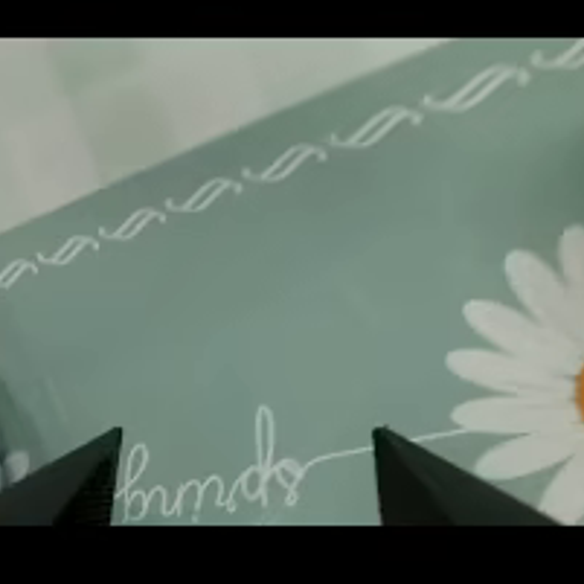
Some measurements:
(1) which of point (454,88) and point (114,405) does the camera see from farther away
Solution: Point (114,405)
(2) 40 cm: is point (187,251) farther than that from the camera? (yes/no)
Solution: No
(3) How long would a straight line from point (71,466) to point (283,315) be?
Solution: About 12.9 cm
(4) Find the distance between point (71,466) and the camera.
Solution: About 15.7 cm
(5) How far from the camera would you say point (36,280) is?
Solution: About 30.4 cm
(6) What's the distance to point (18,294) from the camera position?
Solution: About 30.8 cm
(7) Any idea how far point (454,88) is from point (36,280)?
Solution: About 19.8 cm
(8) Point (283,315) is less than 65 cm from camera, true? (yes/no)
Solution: Yes
